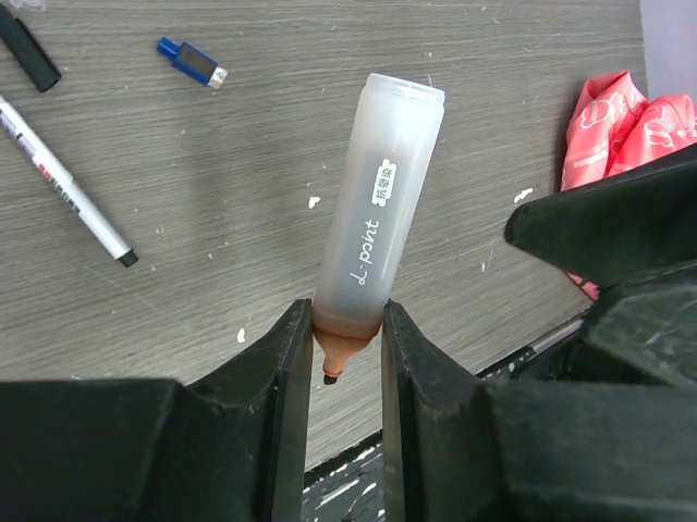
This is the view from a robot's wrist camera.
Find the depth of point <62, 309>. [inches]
9.2 in, roughly.
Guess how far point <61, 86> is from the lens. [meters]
Maybe 0.229 m.
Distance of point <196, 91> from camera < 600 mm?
yes
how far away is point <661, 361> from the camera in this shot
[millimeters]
That's 86 mm.
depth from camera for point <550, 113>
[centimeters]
About 44.8 cm.
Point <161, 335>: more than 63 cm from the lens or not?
no
